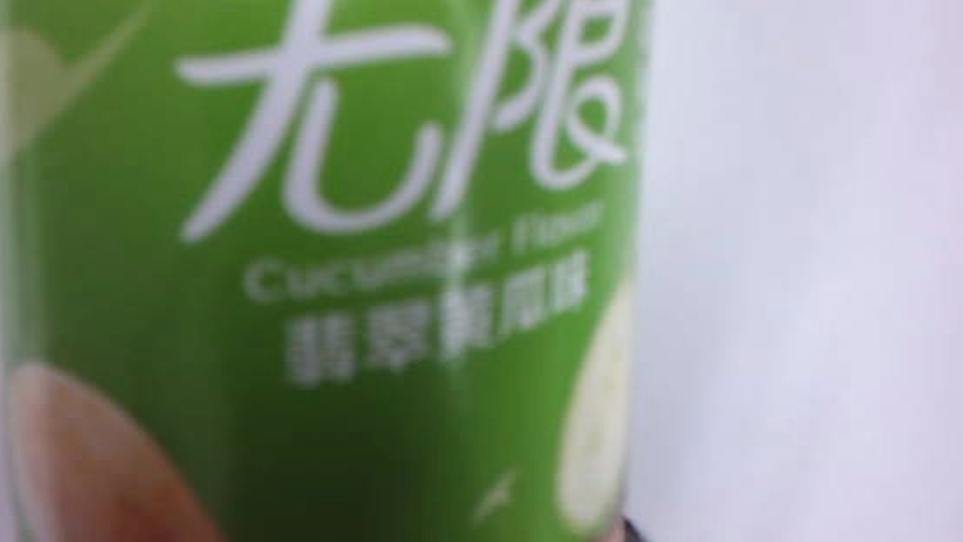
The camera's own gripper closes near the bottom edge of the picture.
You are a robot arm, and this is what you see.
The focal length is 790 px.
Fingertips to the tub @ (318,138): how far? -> approximately 55 mm
